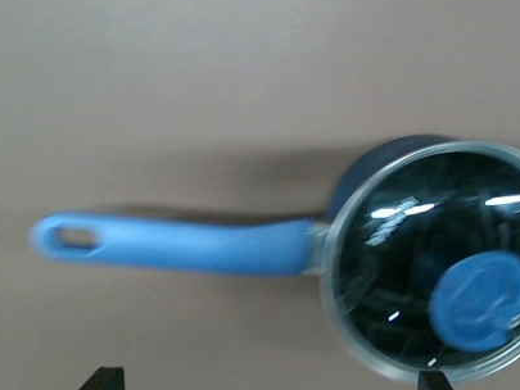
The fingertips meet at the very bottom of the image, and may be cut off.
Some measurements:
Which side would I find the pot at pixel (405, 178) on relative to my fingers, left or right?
right
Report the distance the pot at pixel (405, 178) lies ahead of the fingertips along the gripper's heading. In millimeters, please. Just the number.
151
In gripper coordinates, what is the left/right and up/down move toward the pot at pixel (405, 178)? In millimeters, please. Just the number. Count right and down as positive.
73, -57
